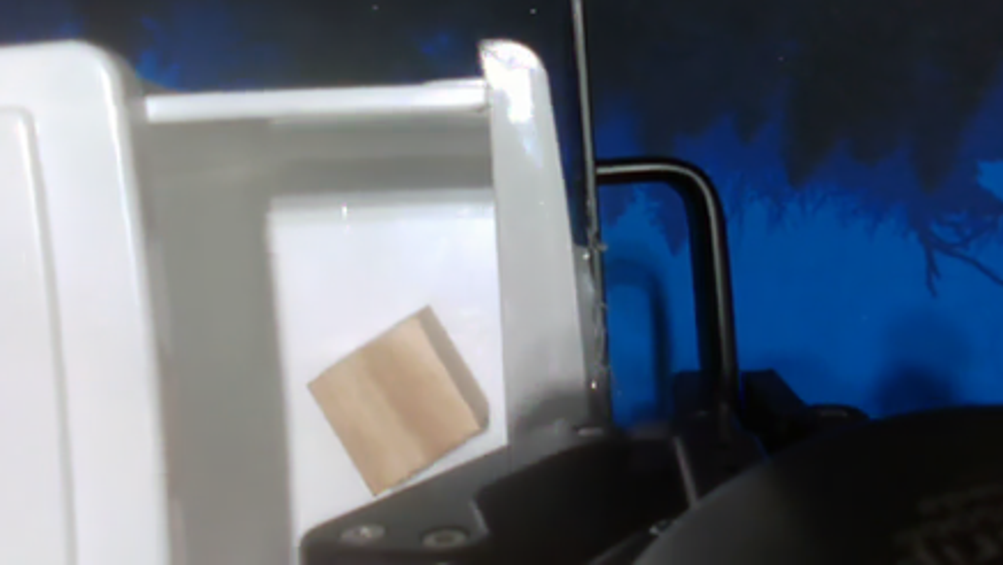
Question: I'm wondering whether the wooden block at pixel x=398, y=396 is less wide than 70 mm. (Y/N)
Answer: Y

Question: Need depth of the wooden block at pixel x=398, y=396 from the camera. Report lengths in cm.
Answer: About 23.6 cm

